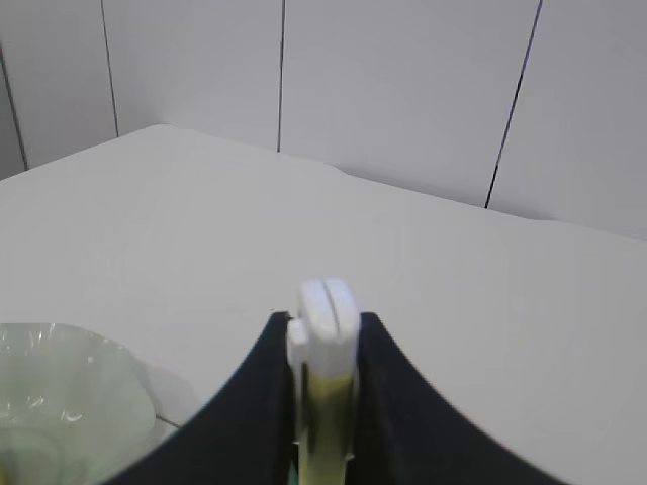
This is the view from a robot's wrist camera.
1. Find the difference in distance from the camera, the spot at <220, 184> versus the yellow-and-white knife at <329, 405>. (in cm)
Around 73.2 cm.
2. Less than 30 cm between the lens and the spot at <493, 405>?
No.
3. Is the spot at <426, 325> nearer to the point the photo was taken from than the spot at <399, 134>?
Yes.
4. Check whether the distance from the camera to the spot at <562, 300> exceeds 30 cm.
Yes.
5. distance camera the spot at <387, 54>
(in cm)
Around 80.8 cm.
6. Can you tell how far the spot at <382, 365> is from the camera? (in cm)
Around 9.0 cm.
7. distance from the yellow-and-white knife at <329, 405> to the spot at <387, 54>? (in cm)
Around 78.2 cm.
